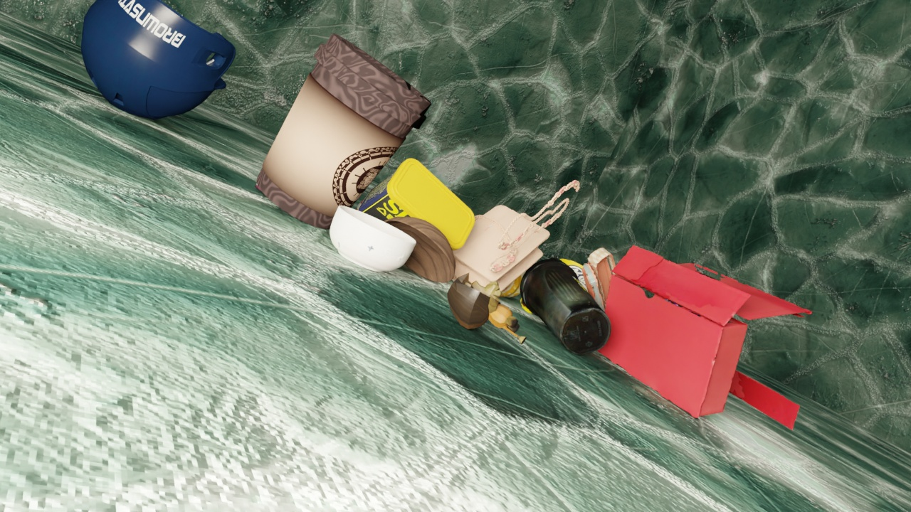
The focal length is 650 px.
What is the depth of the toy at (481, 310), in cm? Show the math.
Edge pixels: (454, 280), (525, 341)
Physical size across the view ≈ 10.2 cm
Size in pixels = sqrt((525 - 454)^2 + (341 - 280)^2) = 94 px
Depth = focal length * physical size / size in pixels = 650 * 10.2 / 94 = 70.5 cm
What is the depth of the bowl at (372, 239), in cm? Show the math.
Edge pixels: (330, 224), (407, 259)
Physical size across the view ≈ 10.3 cm
Size in pixels = sqrt((407 - 330)^2 + (259 - 224)^2) = 85 px
Depth = focal length * physical size / size in pixels = 650 * 10.3 / 85 = 78.8 cm
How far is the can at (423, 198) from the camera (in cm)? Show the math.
Edge pixels: (372, 190), (470, 232)
Physical size across the view ≈ 15.3 cm
Size in pixels = sqrt((470 - 372)^2 + (232 - 190)^2) = 107 px
Depth = focal length * physical size / size in pixels = 650 * 15.3 / 107 = 92.9 cm
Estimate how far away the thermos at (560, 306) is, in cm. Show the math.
Edge pixels: (529, 268), (604, 345)
Physical size across the view ≈ 16.2 cm
Size in pixels = sqrt((604 - 529)^2 + (345 - 268)^2) = 107 px
Depth = focal length * physical size / size in pixels = 650 * 16.2 / 107 = 98.4 cm
